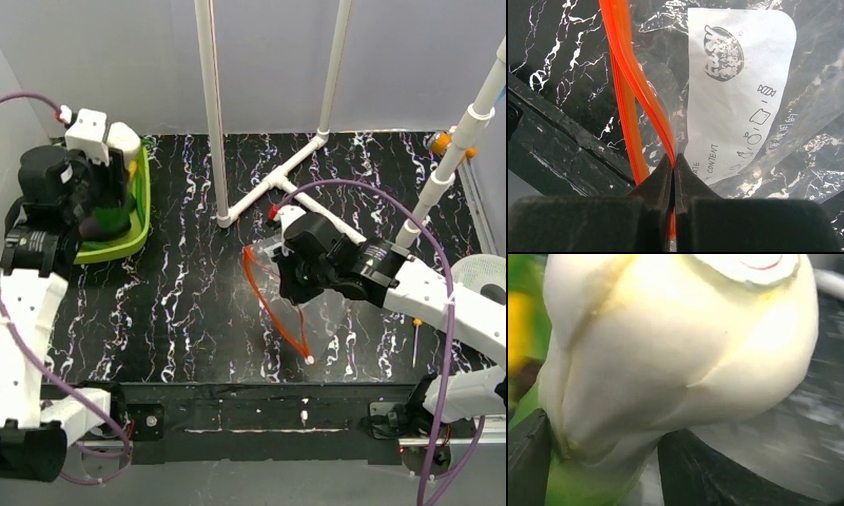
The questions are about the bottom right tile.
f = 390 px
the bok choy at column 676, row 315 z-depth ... 0.071 m
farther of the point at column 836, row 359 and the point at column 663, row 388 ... the point at column 836, row 359
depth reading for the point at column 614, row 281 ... 0.072 m
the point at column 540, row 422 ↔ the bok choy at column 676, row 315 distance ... 0.071 m
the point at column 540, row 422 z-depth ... 0.122 m
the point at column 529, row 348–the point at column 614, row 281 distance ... 0.423 m
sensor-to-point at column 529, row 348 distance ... 0.460 m
